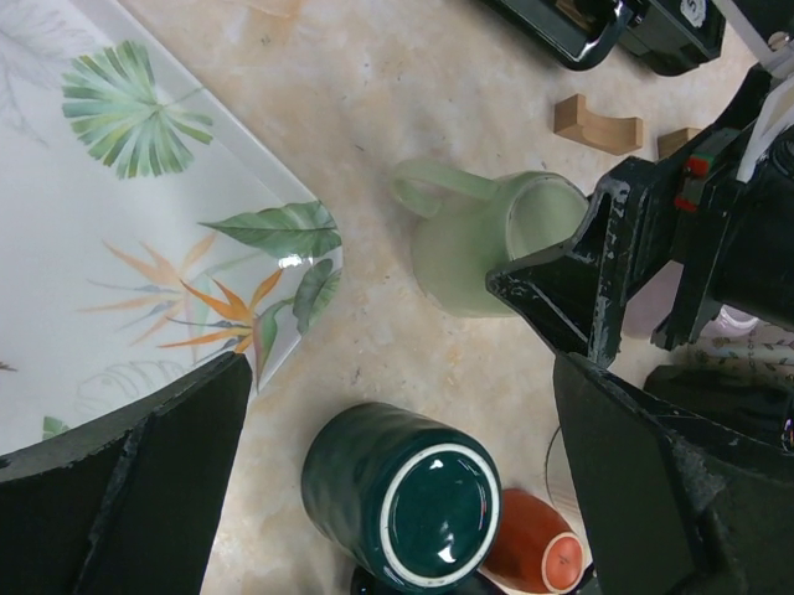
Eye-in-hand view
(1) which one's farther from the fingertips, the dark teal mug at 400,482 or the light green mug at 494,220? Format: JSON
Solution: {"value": "light green mug"}
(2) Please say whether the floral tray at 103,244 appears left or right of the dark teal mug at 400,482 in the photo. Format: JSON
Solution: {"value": "left"}
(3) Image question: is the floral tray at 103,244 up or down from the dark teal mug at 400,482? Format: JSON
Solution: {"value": "up"}
